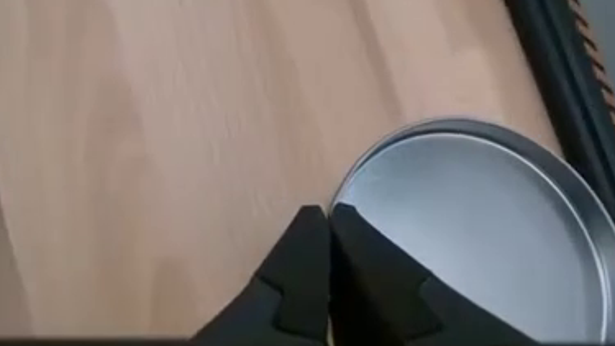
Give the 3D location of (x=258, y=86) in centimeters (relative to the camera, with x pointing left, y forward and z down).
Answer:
(2.6, 27.5, -4.6)

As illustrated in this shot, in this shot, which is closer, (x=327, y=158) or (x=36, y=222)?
(x=36, y=222)

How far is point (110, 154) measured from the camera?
25.1cm

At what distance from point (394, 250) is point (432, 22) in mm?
305

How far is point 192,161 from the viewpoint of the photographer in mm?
261

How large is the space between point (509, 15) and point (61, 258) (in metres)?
0.323

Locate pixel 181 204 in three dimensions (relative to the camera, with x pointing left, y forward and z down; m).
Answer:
(0.062, 0.256, 0.015)

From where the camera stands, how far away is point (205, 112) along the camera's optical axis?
0.872 ft

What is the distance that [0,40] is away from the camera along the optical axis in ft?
0.802

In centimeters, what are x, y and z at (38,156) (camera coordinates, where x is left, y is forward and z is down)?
(12.7, 24.2, -0.8)

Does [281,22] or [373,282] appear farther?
[281,22]

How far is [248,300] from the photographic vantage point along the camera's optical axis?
0.217 feet

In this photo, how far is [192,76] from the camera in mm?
267

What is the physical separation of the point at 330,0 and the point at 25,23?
6.27 inches

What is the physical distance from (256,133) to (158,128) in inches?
1.94

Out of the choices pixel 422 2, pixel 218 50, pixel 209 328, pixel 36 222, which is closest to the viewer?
pixel 209 328

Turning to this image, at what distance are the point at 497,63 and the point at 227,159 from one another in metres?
0.208

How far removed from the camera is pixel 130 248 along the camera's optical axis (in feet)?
0.811

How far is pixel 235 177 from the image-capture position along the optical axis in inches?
10.42

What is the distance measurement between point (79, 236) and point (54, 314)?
0.035 m

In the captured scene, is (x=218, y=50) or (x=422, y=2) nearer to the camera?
(x=218, y=50)

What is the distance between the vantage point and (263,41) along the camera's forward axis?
0.279 m

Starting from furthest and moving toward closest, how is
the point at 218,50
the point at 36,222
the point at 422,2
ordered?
the point at 422,2
the point at 218,50
the point at 36,222
